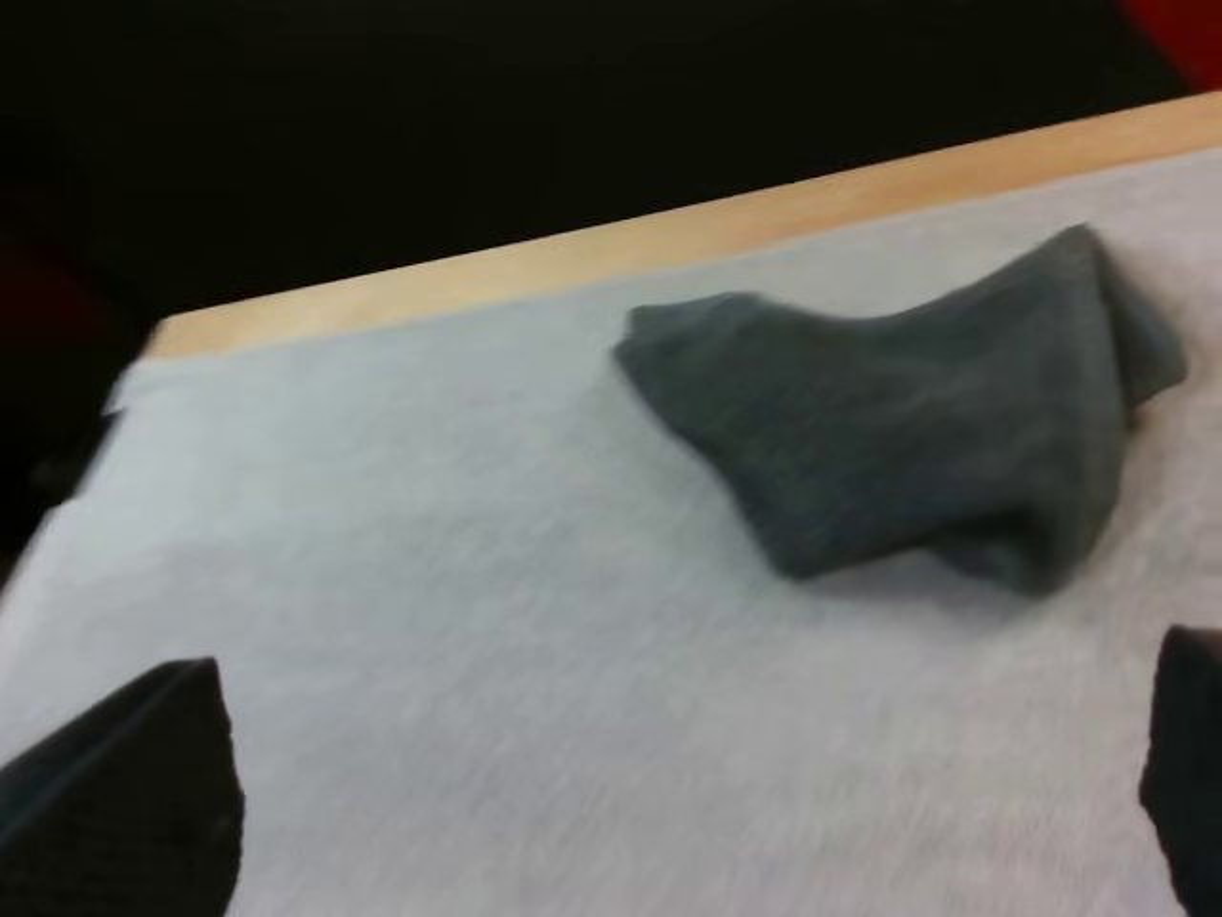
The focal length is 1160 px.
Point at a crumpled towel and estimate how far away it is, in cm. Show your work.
Location: (915, 428)
Opposite edges: (716, 473), (1163, 391)
Span in the image = sqrt((1163 - 716)^2 + (473 - 391)^2) = 454 px
True span: about 16.8 cm
Distance from the camera = focal length * true span / span in the image = 1160 * 16.8 / 454 = 42.9 cm
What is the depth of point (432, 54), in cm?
89.6
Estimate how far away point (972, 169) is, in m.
0.514
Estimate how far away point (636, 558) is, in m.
0.496
